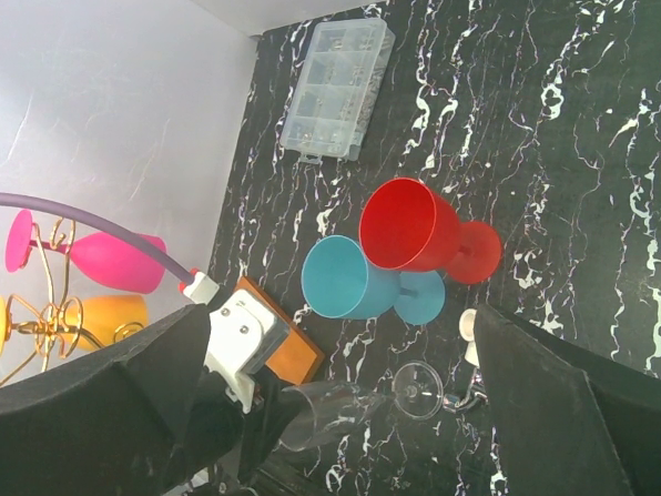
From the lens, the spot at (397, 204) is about 468 mm away.
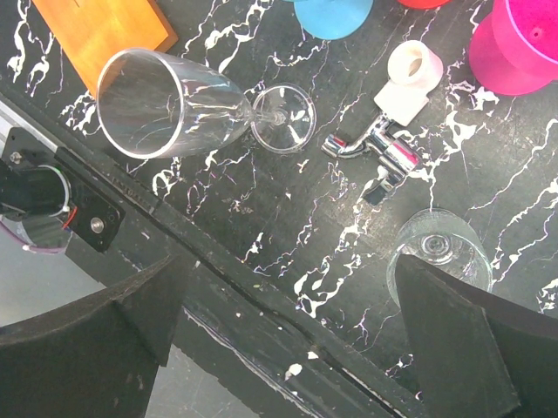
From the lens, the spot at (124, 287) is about 107 mm away.
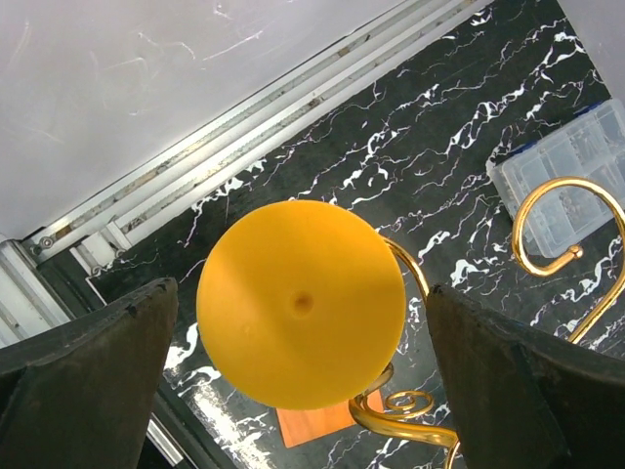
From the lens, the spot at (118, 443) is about 103 mm away.
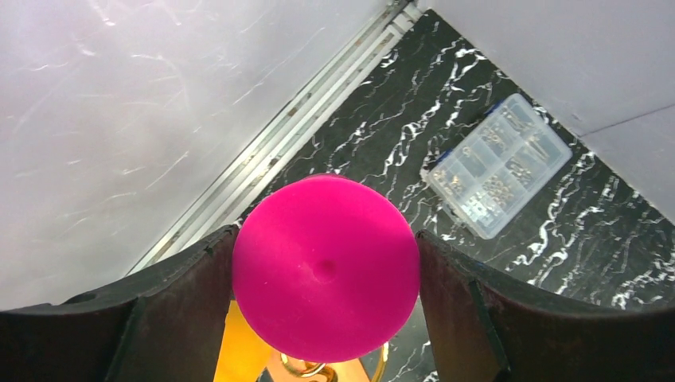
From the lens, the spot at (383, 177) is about 542 mm away.
